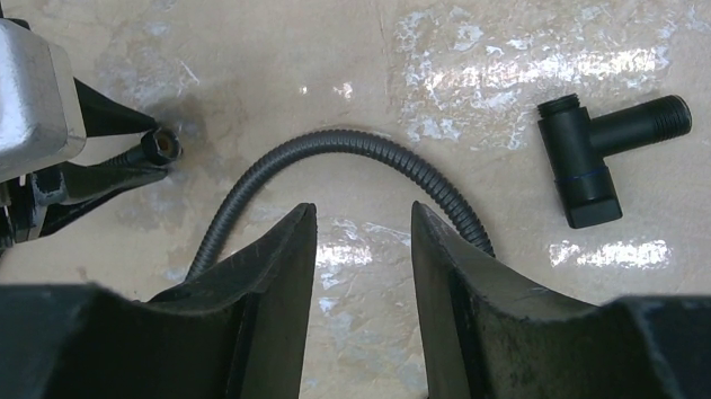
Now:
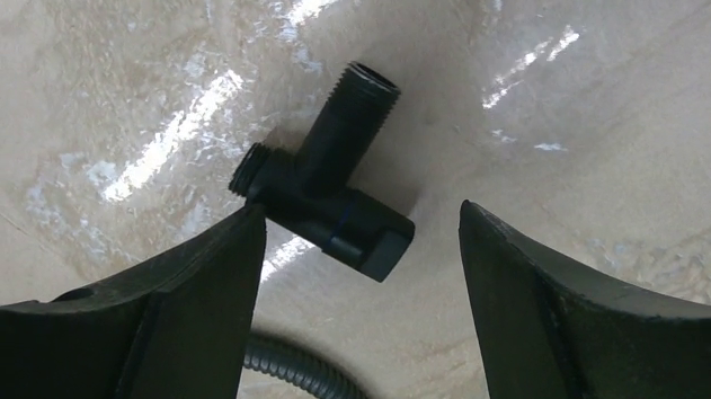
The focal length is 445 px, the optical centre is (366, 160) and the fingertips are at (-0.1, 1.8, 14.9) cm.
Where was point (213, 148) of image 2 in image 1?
[555, 66]
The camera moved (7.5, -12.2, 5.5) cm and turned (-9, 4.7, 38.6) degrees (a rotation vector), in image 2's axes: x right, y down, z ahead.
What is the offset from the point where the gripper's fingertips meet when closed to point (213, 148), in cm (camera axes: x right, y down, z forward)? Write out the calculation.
Match in image 1: (555, 66)
Lens distortion: small
Corrected for the turn = (555, 66) rotated by (9, -4.7, -38.6) degrees = (401, -94)
Shift in y = -94 - 148 = -242 px
Pixels from centre = -94 - 160 = -254 px
Depth = (focal length × move down - pixels from centre × move ahead) / shift = (445 × (-12.2) - (-254) × 5.5) / (-242) = (-5429 - (-1397)) / (-242) = -4032 / (-242) = 16.7 cm
Right of the camera = (x - centre x) × depth / focal length = (213 - 366) × 16.7 / 445 = -5.7 cm
Down from the camera = (y - centre y) × depth / focal length = (148 - 160) × 16.7 / 445 = -0.5 cm
Offset = (right, down, depth) - fingertips = (-5.7, -0.5, 16.7) - (-0.1, 1.8, 14.9) = (-5.6, -2.3, 1.8) cm
Between the fingers? no
